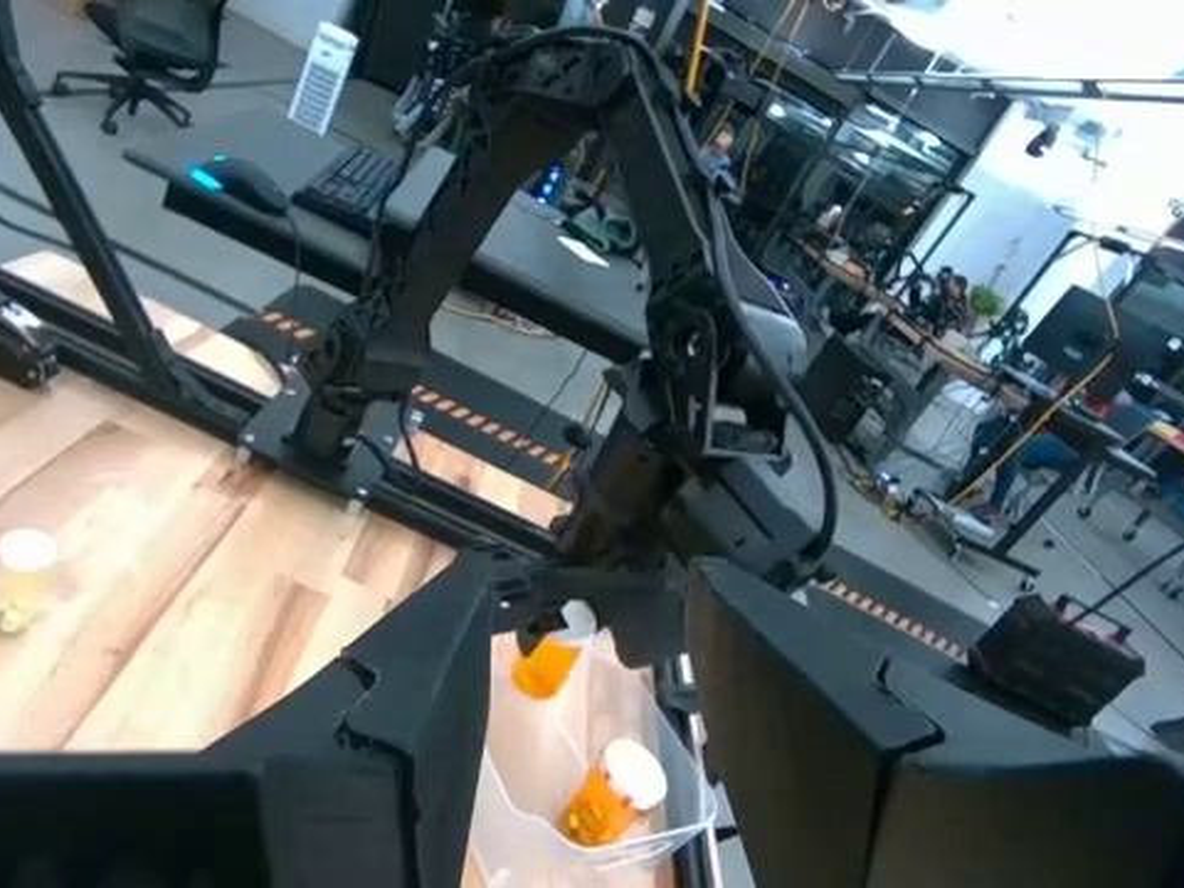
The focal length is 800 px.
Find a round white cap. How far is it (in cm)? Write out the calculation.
Position in the image: (637, 775)
Endpoints: (608, 746), (662, 800)
Size in the image = √((662 − 608)² + (800 − 746)²) = 76 px
Actual size ≈ 4.6 cm
Depth = focal length × actual size ÷ size in the image = 800 × 4.6 ÷ 76 = 48.4 cm
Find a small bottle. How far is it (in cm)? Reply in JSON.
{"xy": [556, 664], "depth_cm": 59.9}
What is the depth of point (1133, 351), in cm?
434.4
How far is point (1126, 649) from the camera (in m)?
3.005
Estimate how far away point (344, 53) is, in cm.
319.9
